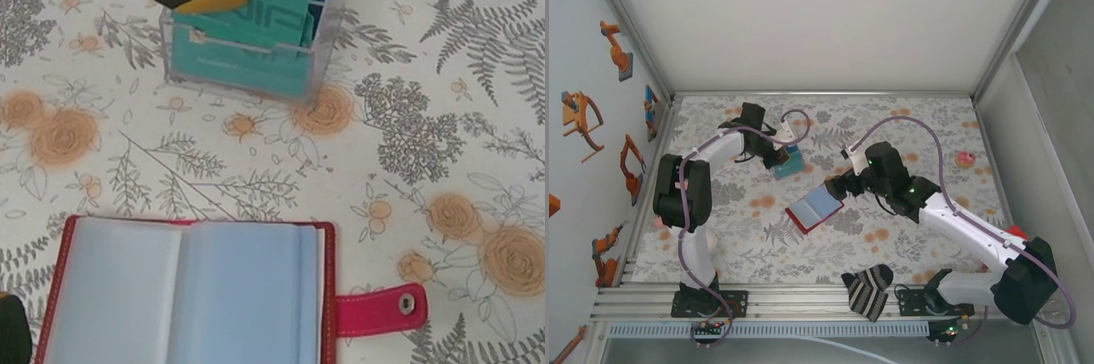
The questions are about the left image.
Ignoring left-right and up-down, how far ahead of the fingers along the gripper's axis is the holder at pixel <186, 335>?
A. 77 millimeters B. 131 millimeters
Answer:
B
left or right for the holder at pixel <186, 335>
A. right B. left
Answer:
B
